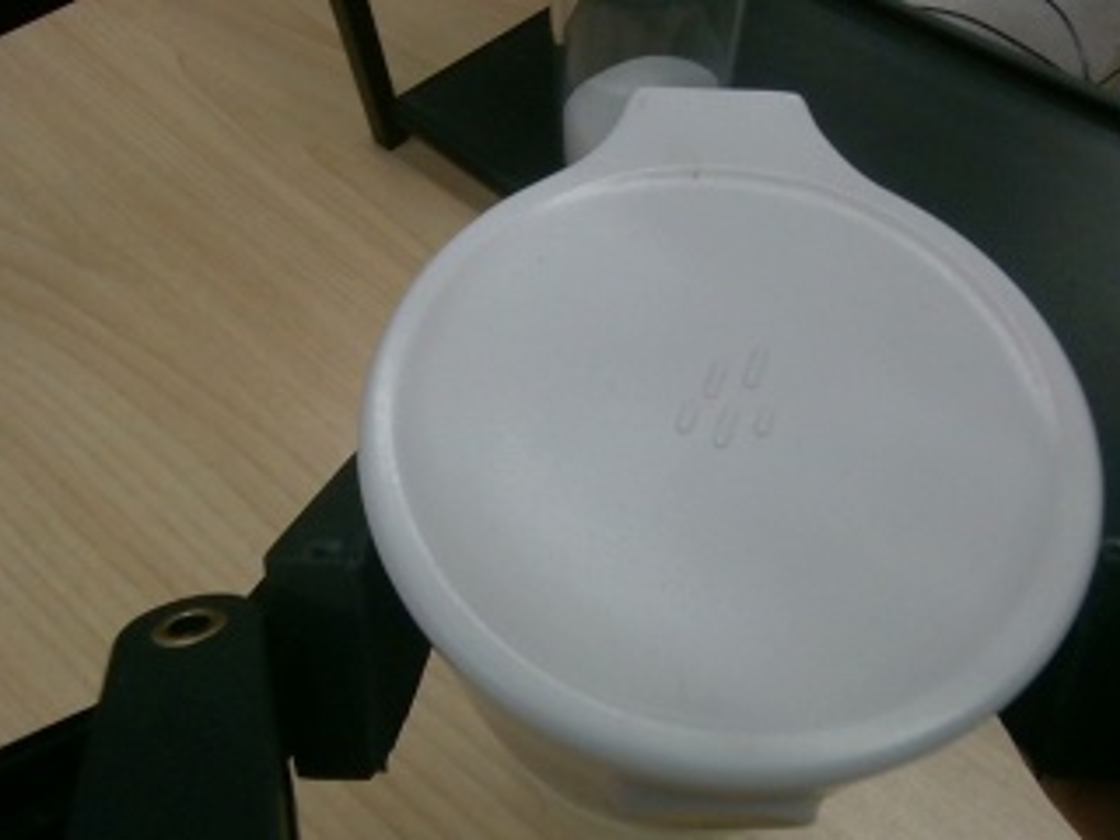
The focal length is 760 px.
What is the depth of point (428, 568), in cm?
6.5
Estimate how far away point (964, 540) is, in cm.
6.7
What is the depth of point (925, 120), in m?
0.302
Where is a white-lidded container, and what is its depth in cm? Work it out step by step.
Pixel: (729, 453)
Edge pixels: (513, 197), (939, 744)
Span in pixels = sqrt((939 - 513)^2 + (744 - 197)^2) = 693 px
True span ≈ 6.7 cm
Distance from the camera = focal length * true span / span in pixels = 760 * 6.7 / 693 = 7.3 cm
